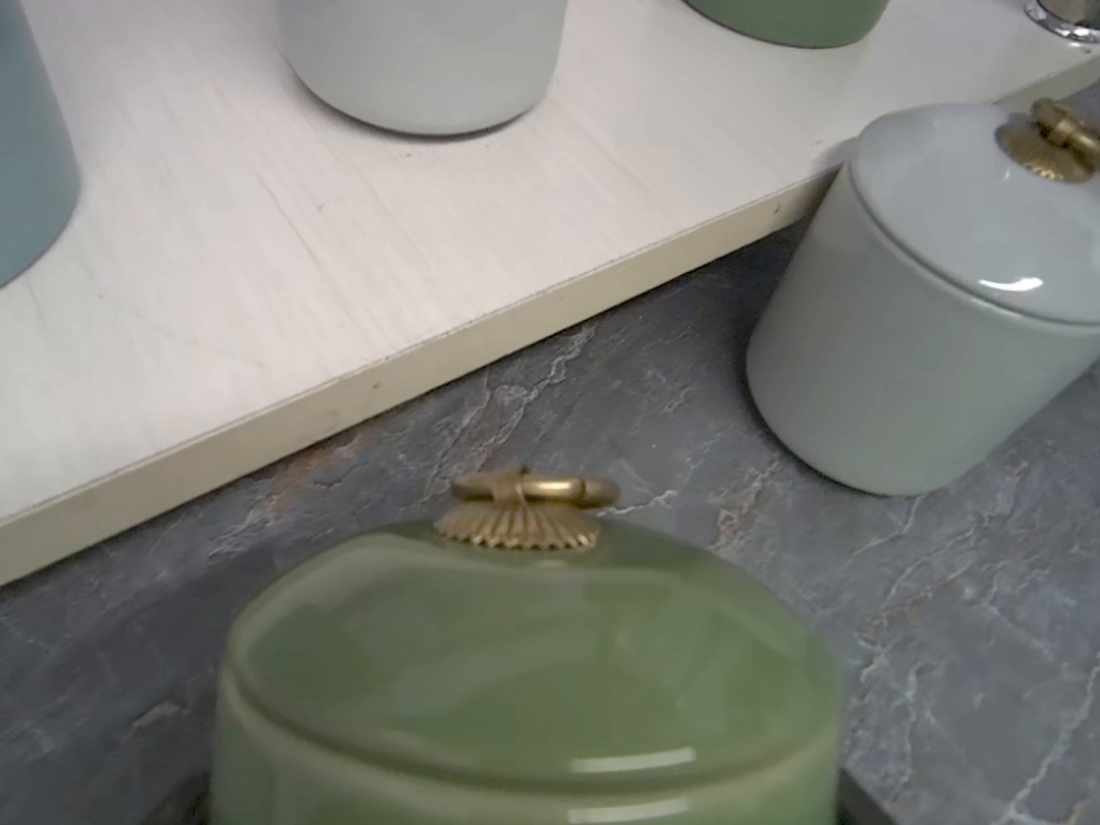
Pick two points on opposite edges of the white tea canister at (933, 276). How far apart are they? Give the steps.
Physical size ≈ 7.2 cm
Opposite edges: (839, 174), (1048, 400)
Apparent size = √((1048 - 839)² + (400 - 174)²) = 308 px
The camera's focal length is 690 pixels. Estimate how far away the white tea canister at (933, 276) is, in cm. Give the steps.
Distance from the camera = focal length · physical size / apparent size = 690 · 7.2 / 308 = 16.1 cm
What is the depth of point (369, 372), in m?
0.13
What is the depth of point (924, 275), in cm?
15.4
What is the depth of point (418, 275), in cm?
14.9
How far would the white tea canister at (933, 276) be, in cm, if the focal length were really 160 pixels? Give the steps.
Distance from the camera = focal length · physical size / apparent size = 160 · 7.2 / 308 = 3.7 cm
